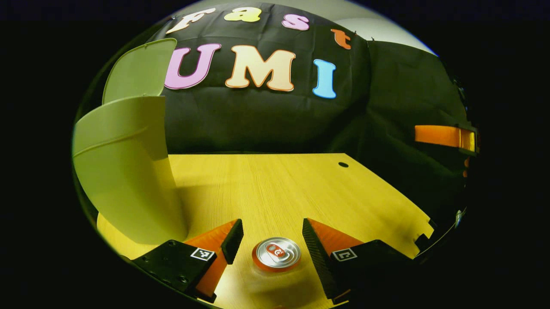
Prompt: Find a wooden desk. Give the pixel, then the depth in meters.
Response: [275, 184], 0.40 m

